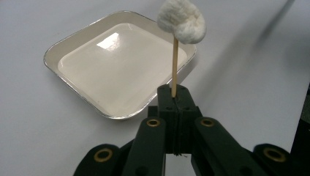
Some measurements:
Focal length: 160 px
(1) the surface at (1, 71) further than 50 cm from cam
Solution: nope
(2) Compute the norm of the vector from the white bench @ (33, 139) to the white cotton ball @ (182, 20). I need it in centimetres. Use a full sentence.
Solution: In the real scene, the white bench @ (33, 139) and the white cotton ball @ (182, 20) are separated by 16.9 cm, point to point.
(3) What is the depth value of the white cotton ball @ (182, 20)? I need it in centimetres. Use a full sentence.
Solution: The white cotton ball @ (182, 20) lies at roughly 8.3 cm from the camera.
